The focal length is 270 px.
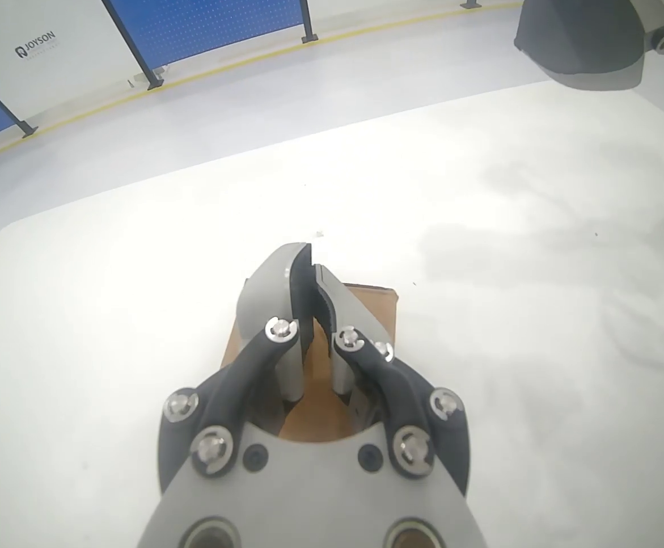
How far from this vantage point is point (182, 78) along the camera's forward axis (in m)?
2.332

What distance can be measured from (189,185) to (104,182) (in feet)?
6.249

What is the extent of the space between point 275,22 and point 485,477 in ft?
9.973

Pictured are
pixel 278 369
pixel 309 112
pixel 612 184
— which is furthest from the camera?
pixel 309 112

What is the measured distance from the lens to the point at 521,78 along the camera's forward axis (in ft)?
5.152

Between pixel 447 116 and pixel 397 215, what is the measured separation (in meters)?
0.188

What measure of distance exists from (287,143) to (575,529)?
0.448 meters

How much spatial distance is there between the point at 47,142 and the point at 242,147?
86.06 inches

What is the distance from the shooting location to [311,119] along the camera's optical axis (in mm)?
1640

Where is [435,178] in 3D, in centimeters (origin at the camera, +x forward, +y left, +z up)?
(29.9, -11.3, 10.4)

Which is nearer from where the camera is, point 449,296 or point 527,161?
point 449,296

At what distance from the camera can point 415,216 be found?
0.904 feet

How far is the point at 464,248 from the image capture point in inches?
9.84

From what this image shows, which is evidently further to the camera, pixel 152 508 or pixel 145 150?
pixel 145 150

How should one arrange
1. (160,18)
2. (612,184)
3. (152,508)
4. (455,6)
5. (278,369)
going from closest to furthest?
(278,369) < (152,508) < (612,184) < (160,18) < (455,6)

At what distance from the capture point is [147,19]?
1908 millimetres

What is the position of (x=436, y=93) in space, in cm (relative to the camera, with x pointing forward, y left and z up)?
(159.2, -62.6, 107.1)

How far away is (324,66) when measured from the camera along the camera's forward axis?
197.6 cm

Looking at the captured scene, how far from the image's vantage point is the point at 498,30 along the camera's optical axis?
1920 millimetres

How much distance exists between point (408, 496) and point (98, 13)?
3287 mm

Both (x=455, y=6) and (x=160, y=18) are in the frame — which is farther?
(x=455, y=6)

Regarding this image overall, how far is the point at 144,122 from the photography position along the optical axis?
78.10 inches

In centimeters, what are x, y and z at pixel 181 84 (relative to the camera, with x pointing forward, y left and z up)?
(224.2, 134.1, 169.0)
